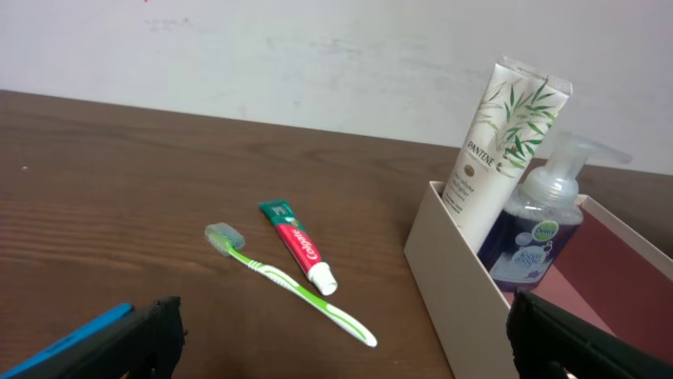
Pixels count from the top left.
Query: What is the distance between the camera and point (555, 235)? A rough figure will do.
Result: 308 mm
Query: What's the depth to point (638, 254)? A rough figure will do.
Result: 308 mm
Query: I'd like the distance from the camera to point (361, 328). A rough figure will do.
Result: 273 mm
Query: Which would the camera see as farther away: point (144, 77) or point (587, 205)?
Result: point (144, 77)
